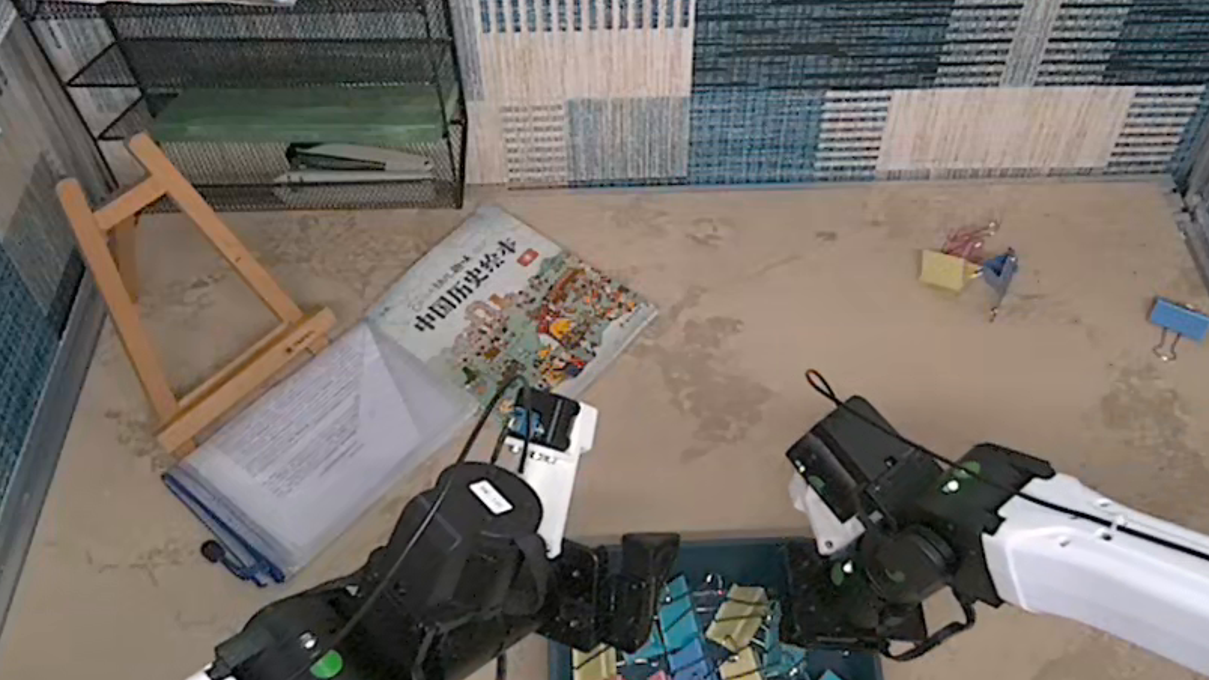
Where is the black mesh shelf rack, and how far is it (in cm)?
(340, 94), 110.5 cm
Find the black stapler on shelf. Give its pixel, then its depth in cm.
(306, 155), 112.4 cm
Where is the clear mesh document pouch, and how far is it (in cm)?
(287, 485), 100.5 cm
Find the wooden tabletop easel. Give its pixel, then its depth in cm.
(181, 429), 99.2 cm
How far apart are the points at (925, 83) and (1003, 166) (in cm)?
16.3
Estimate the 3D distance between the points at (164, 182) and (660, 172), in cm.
52.7
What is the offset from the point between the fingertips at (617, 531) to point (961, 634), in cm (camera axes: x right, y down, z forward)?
21.0, 4.9, -6.3
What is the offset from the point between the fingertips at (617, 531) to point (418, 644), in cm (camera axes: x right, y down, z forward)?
-9.7, 1.3, -20.7
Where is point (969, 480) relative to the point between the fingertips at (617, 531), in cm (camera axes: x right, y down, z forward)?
19.7, -5.3, -11.9
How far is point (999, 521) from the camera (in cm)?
60.4
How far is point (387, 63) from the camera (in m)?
1.14
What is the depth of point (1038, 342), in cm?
110.7
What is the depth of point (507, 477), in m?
0.59
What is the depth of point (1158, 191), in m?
1.24
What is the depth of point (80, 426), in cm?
104.5
